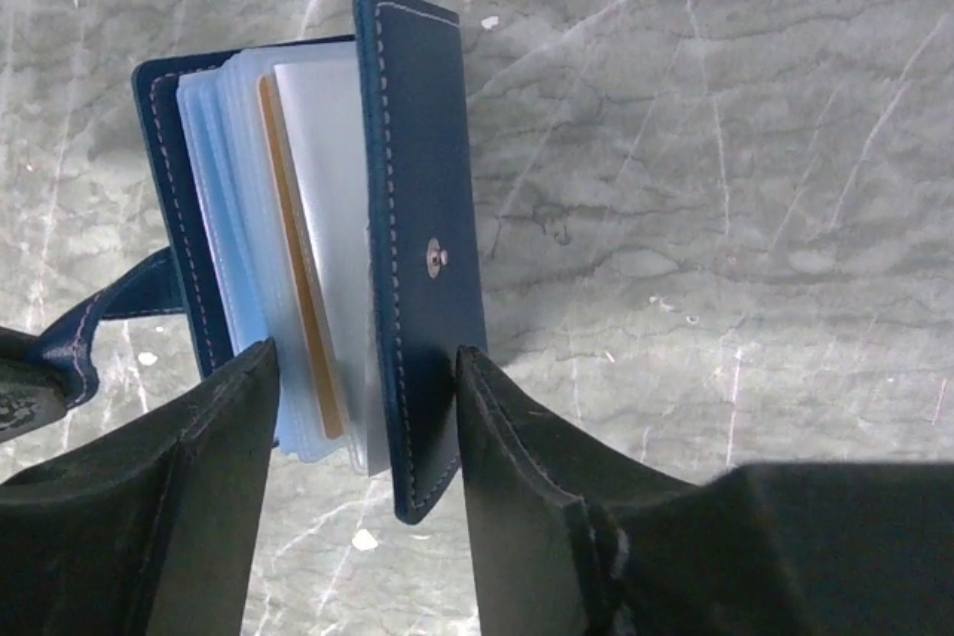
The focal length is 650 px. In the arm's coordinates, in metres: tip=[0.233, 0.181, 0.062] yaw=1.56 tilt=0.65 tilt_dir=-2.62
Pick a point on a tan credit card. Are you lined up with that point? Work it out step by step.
Tan credit card: at (311, 305)
Going straight down, the gripper lands at: (365, 357)
Offset right in the image ≈ -0.009 m
Offset up in the image ≈ 0.015 m
Image right, in the arm's axes = (cos(yaw), sin(yaw)) = (cos(1.56), sin(1.56)) = (0.011, 1.000)
Image up, in the arm's axes = (-sin(yaw), cos(yaw)) = (-1.000, 0.011)
Move = offset right × image right + offset up × image up = -0.009 × (0.011, 1.000) + 0.015 × (-1.000, 0.011) = (-0.015, -0.009) m
Target = tip + move = (0.233, 0.181) + (-0.015, -0.009) = (0.218, 0.172) m
Length of the move = √((-0.015)² + (-0.009)²) = 0.017 m
Lined up (within 0.02 m)? 0.017 < 0.02, so yes
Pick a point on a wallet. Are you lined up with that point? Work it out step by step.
Wallet: at (306, 131)
Going straight down, the gripper lands at: (365, 357)
Offset right in the image ≈ -0.008 m
Offset up in the image ≈ 0.052 m
Image right, in the arm's axes = (cos(yaw), sin(yaw)) = (cos(1.56), sin(1.56)) = (0.011, 1.000)
Image up, in the arm's axes = (-sin(yaw), cos(yaw)) = (-1.000, 0.011)
Move = offset right × image right + offset up × image up = -0.008 × (0.011, 1.000) + 0.052 × (-1.000, 0.011) = (-0.052, -0.007) m
Target = tip + move = (0.233, 0.181) + (-0.052, -0.007) = (0.181, 0.174) m
Length of the move = √((-0.052)² + (-0.007)²) = 0.052 m
Lined up (within 0.02 m)? 0.052 ≥ 0.02, so no
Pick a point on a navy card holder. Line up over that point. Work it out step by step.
Navy card holder: at (419, 208)
Going straight down, the gripper lands at: (365, 357)
Offset right in the image ≈ 0.013 m
Offset up in the image ≈ 0.036 m
Image right, in the arm's axes = (cos(yaw), sin(yaw)) = (cos(1.56), sin(1.56)) = (0.011, 1.000)
Image up, in the arm's axes = (-sin(yaw), cos(yaw)) = (-1.000, 0.011)
Move = offset right × image right + offset up × image up = 0.013 × (0.011, 1.000) + 0.036 × (-1.000, 0.011) = (-0.036, 0.013) m
Target = tip + move = (0.233, 0.181) + (-0.036, 0.013) = (0.197, 0.194) m
Length of the move = √((-0.036)² + 0.013²) = 0.038 m
Already lined up (within 0.02 m)? 0.038 ≥ 0.02, so no
